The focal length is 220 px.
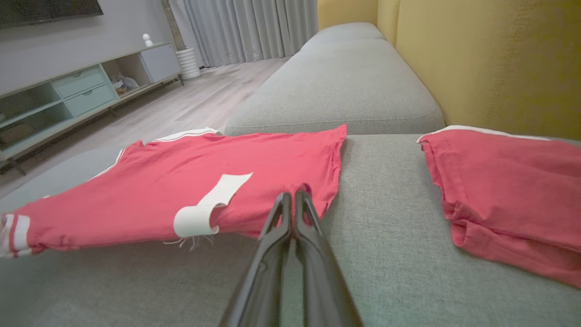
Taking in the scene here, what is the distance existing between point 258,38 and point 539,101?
365.8cm

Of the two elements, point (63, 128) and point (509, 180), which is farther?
point (63, 128)

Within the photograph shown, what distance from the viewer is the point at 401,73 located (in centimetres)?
65.6

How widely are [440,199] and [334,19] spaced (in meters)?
2.663

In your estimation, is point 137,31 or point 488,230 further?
point 137,31

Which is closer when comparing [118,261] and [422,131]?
[118,261]

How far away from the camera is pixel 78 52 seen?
1.928 meters

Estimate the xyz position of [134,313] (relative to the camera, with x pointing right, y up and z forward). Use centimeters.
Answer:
(-12.6, -10.6, 17.6)

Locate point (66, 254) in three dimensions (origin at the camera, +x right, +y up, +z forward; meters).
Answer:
(-0.250, -0.081, 0.238)

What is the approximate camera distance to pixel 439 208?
0.682ft

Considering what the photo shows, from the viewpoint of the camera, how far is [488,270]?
0.518ft

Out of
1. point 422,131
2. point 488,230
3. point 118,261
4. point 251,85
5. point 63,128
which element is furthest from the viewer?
point 251,85

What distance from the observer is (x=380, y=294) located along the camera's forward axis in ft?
0.516

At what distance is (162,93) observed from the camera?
2.649 meters

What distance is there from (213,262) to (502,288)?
221mm

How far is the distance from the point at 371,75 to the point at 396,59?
0.892ft

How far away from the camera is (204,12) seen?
10.531 feet

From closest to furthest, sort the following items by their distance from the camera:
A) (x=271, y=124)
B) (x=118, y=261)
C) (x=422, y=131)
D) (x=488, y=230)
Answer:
(x=488, y=230) < (x=118, y=261) < (x=422, y=131) < (x=271, y=124)

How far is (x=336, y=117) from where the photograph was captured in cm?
51.1

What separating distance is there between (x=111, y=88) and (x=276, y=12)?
232.4cm

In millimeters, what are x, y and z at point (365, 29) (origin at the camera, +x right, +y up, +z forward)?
(558, 1140, 1649)

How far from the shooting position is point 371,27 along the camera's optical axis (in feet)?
5.870

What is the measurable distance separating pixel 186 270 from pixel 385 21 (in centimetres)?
193.9
